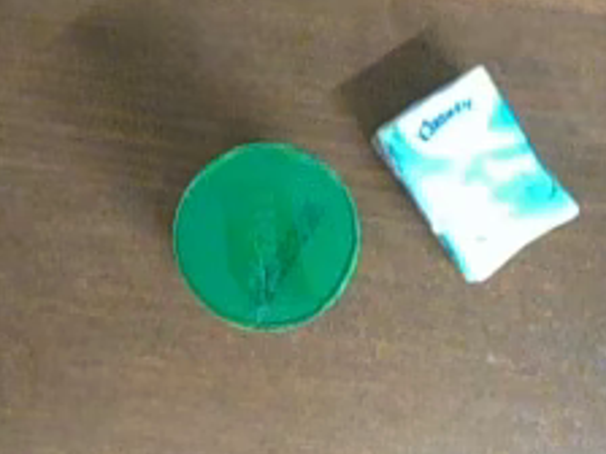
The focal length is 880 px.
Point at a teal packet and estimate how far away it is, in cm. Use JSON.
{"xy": [455, 147], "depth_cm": 36.1}
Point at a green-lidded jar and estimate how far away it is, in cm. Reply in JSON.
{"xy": [269, 228], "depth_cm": 31.0}
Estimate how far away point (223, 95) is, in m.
0.396
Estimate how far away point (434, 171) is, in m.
0.362
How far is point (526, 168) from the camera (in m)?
0.358
